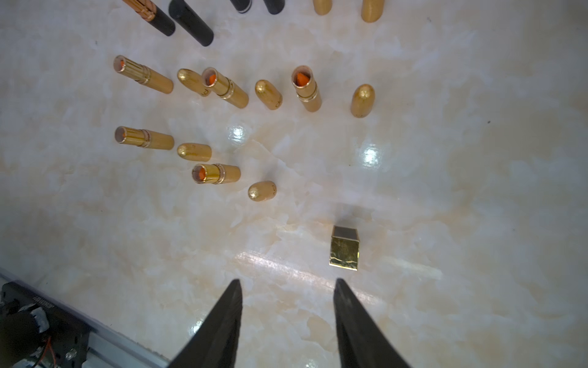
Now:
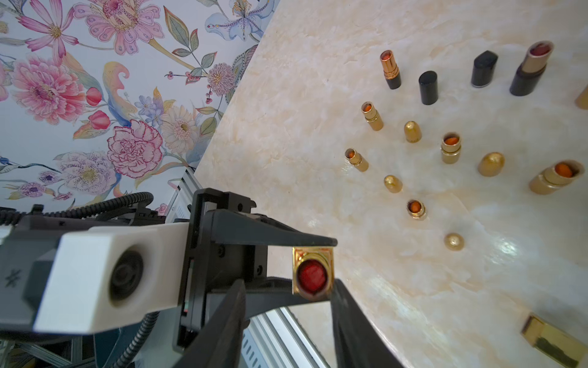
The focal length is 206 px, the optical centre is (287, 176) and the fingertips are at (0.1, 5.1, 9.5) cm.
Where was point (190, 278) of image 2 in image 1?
out of view
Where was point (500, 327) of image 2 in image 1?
[319, 251]
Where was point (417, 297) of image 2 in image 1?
[256, 262]
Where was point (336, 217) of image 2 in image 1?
[161, 216]
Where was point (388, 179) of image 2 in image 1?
[181, 150]
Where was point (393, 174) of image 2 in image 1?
[191, 141]
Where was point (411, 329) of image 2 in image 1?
[261, 296]
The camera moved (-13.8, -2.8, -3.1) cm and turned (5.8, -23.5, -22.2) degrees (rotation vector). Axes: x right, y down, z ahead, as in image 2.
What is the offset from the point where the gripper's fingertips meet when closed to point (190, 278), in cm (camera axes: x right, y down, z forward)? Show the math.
Match in image 1: out of view, so can't triangulate
Depth by eye ~ 13.3 cm
Right of the camera ~ -6.2 cm
Down from the camera ~ 6.1 cm
From the fingertips = (right, down, depth) - fingertips = (-6.2, 6.1, 13.3) - (0.1, 5.1, 9.5) = (-6.3, 1.0, 3.8) cm
Would the fingertips close on that exact spot? no
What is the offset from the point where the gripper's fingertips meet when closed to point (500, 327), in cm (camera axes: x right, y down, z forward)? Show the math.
Match in image 1: (319, 251)
Lens distortion: small
Without the rotation = (319, 251) rotated by (-5.8, 23.5, 22.2) degrees = (375, 313)
Disparity in x = 375 - 500 = -125 px
Pixels from centre = 375 - 287 = 88 px
Depth = (focal length * move right - pixels from centre * move ahead) / disparity = (206 * (-13.8) - 88 * (-3.1)) / (-125) = (-2842.8 - (-272.8)) / (-125) = -2570 / (-125) = 20.6 cm
Right of the camera ~ 21.4 cm
Down from the camera ~ 14.0 cm
From the fingertips = (right, down, depth) - fingertips = (21.4, 14.0, 20.6) - (0.1, 5.1, 9.5) = (21.3, 8.9, 11.1) cm
Would the fingertips close on that exact spot? no
